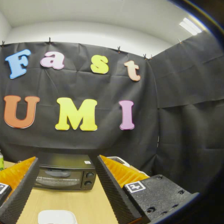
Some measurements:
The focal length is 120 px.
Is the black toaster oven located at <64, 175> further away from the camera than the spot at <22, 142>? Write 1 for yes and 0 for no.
0

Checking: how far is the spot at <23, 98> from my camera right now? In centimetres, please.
About 75 cm.

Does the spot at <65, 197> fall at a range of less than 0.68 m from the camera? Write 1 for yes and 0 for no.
1

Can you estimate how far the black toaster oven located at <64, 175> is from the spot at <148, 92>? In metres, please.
About 1.21 m.

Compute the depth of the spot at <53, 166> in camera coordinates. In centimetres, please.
About 43 cm.

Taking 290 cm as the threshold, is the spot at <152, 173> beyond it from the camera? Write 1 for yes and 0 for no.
0

